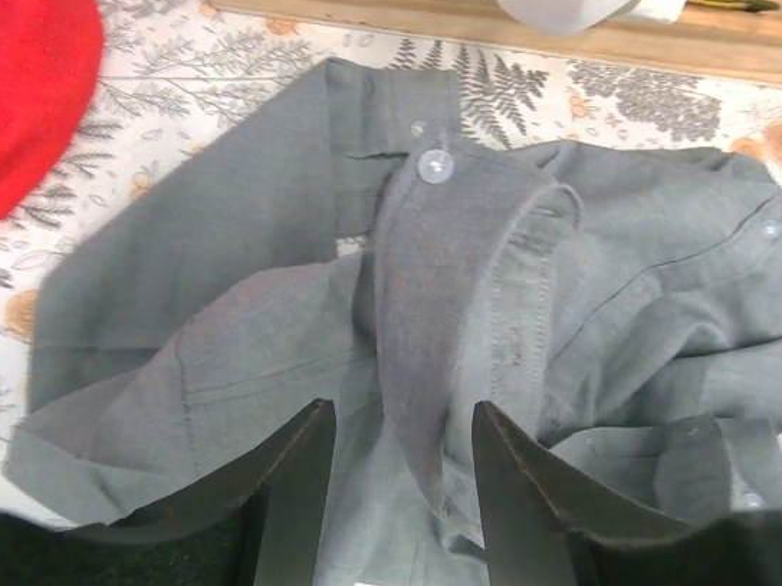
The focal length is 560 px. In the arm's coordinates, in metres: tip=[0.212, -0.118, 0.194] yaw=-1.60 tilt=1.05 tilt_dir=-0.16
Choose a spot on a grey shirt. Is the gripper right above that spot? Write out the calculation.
Grey shirt: at (614, 295)
Spot straight below the gripper: (337, 425)
Gap right in the picture ≈ 0.157 m
Gap up in the picture ≈ 0.077 m
Picture right, in the arm's axes = (cos(yaw), sin(yaw)) = (cos(-1.60), sin(-1.60)) = (-0.029, -1.000)
Picture up, in the arm's axes = (-sin(yaw), cos(yaw)) = (1.000, -0.029)
Move = gap right × picture right + gap up × picture up = 0.157 × (-0.029, -1.000) + 0.077 × (1.000, -0.029) = (0.072, -0.159) m
New position = tip + move = (0.212, -0.118) + (0.072, -0.159) = (0.284, -0.277) m
Distance to move = √(0.072² + (-0.159)²) = 0.175 m
Lined up (within 0.02 m)? 0.175 ≥ 0.02, so no
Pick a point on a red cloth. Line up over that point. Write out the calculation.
Red cloth: at (26, 46)
Spot straight below the gripper: (337, 425)
Gap right in the picture ≈ -0.171 m
Gap up in the picture ≈ 0.197 m
Picture right, in the arm's axes = (cos(yaw), sin(yaw)) = (cos(-1.60), sin(-1.60)) = (-0.029, -1.000)
Picture up, in the arm's axes = (-sin(yaw), cos(yaw)) = (1.000, -0.029)
Move = gap right × picture right + gap up × picture up = -0.171 × (-0.029, -1.000) + 0.197 × (1.000, -0.029) = (0.202, 0.165) m
New position = tip + move = (0.212, -0.118) + (0.202, 0.165) = (0.414, 0.047) m
Distance to move = √(0.202² + 0.165²) = 0.261 m
Already lined up (within 0.02 m)? 0.261 ≥ 0.02, so no
